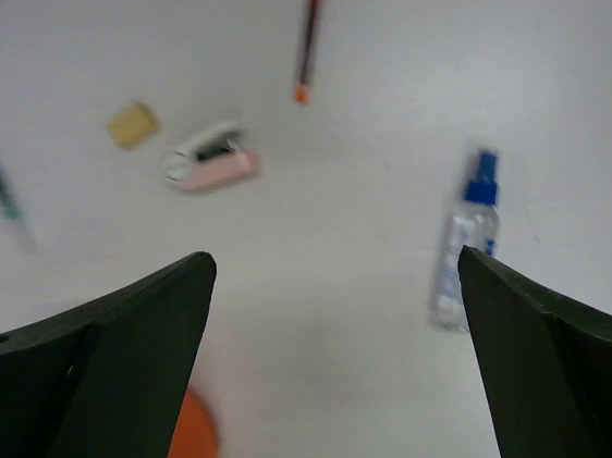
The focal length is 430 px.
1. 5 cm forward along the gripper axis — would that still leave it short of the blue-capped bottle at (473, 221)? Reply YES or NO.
YES.
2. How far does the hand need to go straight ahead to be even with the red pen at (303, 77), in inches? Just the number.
8.1
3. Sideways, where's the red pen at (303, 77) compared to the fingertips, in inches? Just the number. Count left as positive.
+1.2
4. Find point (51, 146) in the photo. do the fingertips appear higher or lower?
Lower.
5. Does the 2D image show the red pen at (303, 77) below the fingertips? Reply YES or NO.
NO.
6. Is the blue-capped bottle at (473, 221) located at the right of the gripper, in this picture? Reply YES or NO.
YES.
